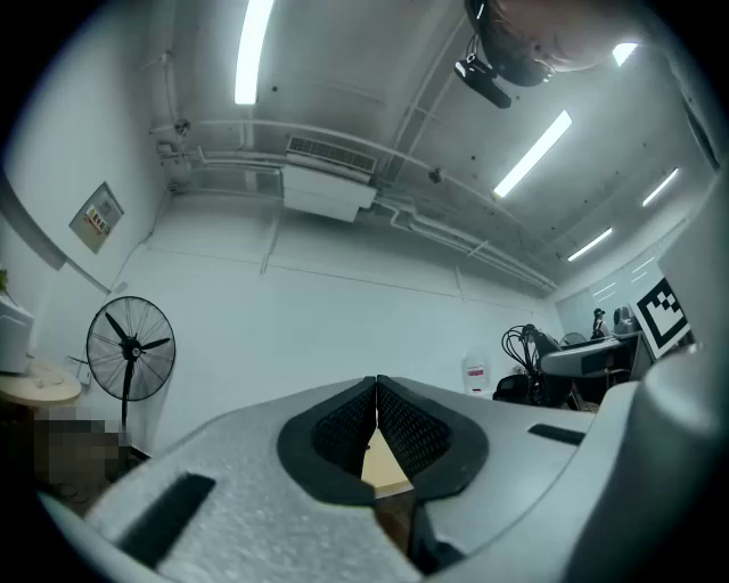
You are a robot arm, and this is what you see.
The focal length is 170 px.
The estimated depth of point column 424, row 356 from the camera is 1.76 metres.
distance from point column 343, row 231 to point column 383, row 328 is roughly 1.35 metres
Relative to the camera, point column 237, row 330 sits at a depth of 1.26 metres.
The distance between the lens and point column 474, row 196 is 2.45 metres.
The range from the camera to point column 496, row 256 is 2.48 metres.
